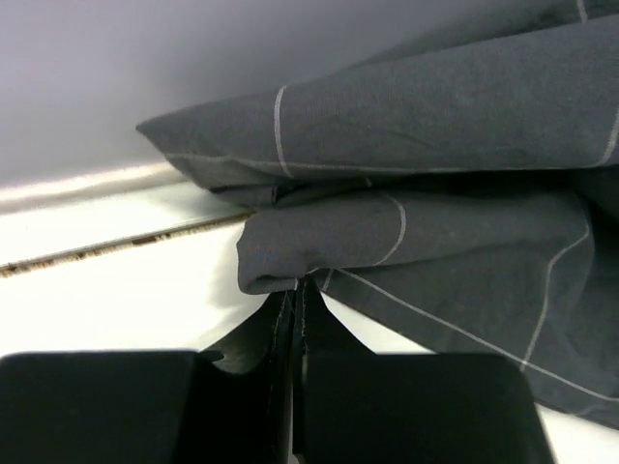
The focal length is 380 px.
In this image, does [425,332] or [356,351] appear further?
[425,332]

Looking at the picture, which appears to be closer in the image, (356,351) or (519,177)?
(356,351)

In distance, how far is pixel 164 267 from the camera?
141 mm

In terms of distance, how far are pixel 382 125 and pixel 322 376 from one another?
8.6 centimetres

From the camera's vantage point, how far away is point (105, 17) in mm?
99

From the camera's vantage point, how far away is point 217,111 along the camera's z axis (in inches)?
4.55

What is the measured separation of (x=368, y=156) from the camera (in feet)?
0.365

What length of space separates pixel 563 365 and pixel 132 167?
201 mm

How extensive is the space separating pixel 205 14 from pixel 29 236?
0.315 ft

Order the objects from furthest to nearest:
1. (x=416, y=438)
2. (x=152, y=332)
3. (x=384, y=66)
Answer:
(x=152, y=332) > (x=384, y=66) > (x=416, y=438)

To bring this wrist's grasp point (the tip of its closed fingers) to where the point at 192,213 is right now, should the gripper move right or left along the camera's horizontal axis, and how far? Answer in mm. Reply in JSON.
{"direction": "left", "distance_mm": 42}

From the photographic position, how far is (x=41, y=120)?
0.117 metres

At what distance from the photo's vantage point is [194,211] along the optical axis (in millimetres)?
154

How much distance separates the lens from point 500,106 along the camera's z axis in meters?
0.097

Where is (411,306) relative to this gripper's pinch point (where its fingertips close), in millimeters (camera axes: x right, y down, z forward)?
(47, 11, 12)

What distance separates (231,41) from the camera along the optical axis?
121 millimetres

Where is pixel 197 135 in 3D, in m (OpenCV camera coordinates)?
(-0.035, -0.031, 0.119)

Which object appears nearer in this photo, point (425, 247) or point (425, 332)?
point (425, 247)

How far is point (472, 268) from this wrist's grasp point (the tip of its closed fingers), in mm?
78

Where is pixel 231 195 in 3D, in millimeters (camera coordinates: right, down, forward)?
(-31, -15, 149)

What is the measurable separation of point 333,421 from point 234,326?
116mm

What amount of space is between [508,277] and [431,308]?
0.131ft

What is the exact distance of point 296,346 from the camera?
3.22 inches

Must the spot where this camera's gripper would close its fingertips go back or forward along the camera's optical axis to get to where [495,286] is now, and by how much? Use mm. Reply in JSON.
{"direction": "forward", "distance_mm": 19}

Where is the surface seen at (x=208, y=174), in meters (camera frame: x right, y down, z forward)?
(-0.036, -0.021, 0.134)

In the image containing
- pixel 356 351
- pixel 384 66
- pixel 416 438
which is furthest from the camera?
pixel 384 66

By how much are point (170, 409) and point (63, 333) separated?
0.116m
